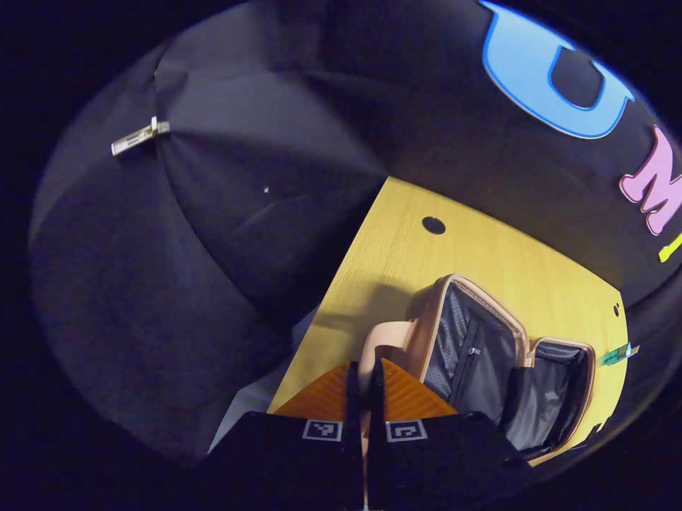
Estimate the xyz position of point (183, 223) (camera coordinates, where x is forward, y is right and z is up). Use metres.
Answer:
(0.319, -0.271, 0.062)

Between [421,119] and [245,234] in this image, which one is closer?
[421,119]

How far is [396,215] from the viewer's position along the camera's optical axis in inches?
18.08

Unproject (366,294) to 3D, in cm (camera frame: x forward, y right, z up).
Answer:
(33.9, 3.8, -6.8)

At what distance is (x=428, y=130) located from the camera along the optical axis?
341mm

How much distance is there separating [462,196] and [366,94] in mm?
332

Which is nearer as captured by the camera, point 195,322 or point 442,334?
point 442,334

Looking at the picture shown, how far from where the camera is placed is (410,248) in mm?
408

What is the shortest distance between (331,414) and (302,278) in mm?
561

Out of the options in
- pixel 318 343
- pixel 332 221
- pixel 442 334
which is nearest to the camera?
pixel 442 334

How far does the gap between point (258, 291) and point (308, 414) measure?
19.62 inches

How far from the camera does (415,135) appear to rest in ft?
1.20

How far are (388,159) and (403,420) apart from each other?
1.639ft

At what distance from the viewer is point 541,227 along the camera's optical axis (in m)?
0.41

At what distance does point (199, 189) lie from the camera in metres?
0.34

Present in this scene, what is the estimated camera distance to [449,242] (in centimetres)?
42.8

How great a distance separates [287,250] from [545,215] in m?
0.65

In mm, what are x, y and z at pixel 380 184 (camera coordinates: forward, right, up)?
(539, 95, 202)

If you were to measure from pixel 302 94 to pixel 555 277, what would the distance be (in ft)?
2.51

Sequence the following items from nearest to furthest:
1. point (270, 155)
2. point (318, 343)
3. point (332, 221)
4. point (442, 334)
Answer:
1. point (442, 334)
2. point (318, 343)
3. point (270, 155)
4. point (332, 221)

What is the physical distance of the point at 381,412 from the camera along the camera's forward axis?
0.07 m

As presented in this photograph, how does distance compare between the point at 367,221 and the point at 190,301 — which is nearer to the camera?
the point at 190,301

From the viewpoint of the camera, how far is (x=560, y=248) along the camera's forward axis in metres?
0.42
